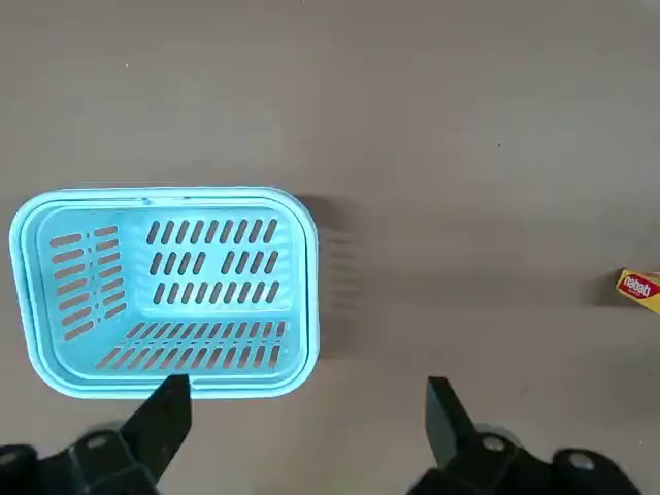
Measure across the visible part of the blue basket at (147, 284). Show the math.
True size ≈ 32.2 cm
Opposite edges: (18, 292), (317, 292)
Apparent size = 317 − 18 = 299 px
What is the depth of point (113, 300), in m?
0.566
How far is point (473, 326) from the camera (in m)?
0.627
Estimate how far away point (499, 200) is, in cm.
58.9
